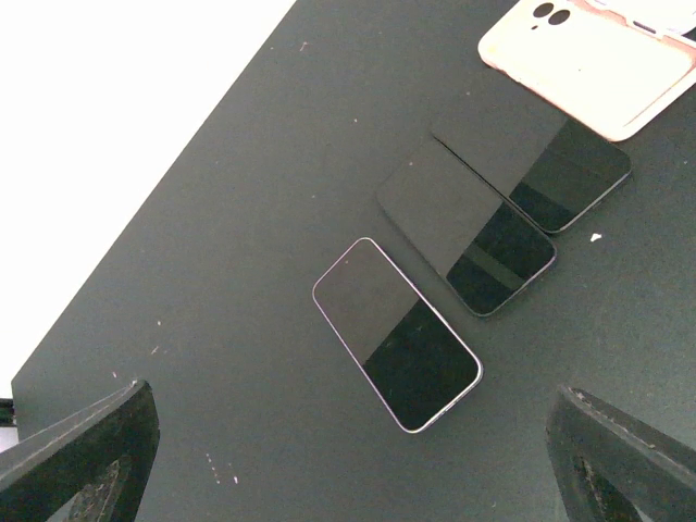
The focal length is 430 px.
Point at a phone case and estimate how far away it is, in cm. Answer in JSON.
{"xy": [610, 73], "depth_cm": 29.7}
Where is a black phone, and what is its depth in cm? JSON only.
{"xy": [417, 363], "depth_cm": 30.2}
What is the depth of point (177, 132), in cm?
56.0
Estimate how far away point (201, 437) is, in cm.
39.0
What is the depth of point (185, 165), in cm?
55.3
